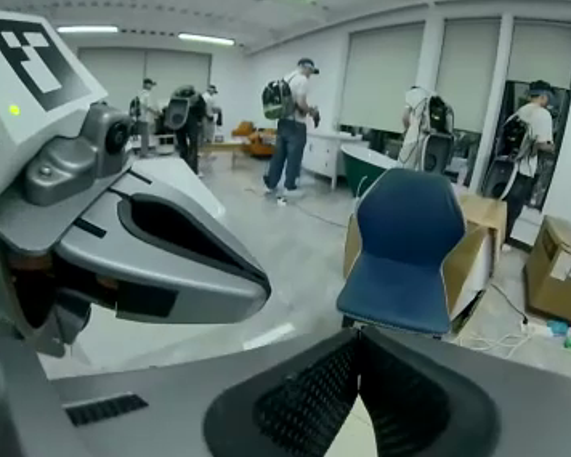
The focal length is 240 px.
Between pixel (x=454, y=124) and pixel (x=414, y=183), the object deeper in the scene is pixel (x=454, y=124).
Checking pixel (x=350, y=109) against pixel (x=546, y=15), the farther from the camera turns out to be pixel (x=350, y=109).
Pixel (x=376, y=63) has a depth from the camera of 308 cm.
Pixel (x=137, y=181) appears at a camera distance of 15 cm.
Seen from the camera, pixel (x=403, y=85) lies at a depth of 280 cm.
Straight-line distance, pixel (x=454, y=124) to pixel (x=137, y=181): 332 cm.
